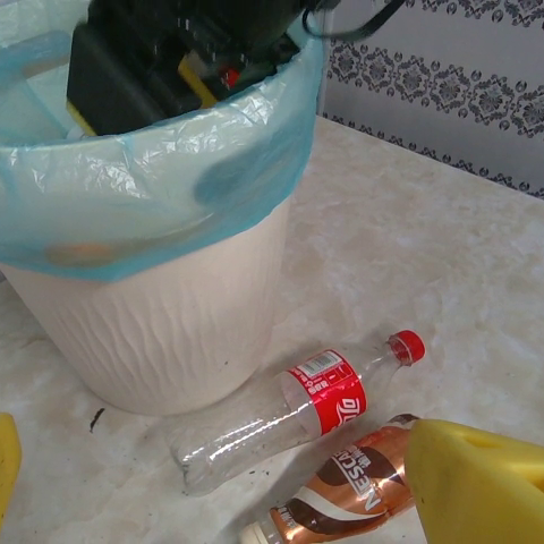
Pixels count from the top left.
To retreat from the bin seen at x=183, y=329, should a gripper at the image's centre head left or right in the picture?
Options: left | right
right
A person stands in front of the camera, facing it. Which of their hands, right or left, is farther from the bin seen at x=183, y=329?
Options: left | right
left
If you push the bottles seen at x=307, y=402 sideways from its right side, as seen from the camera, does it move toward the gripper or away from the gripper?
Options: away from the gripper | toward the gripper
toward the gripper
